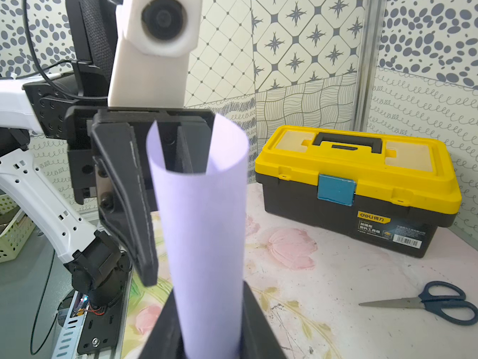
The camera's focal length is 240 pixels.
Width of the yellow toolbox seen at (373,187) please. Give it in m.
0.217
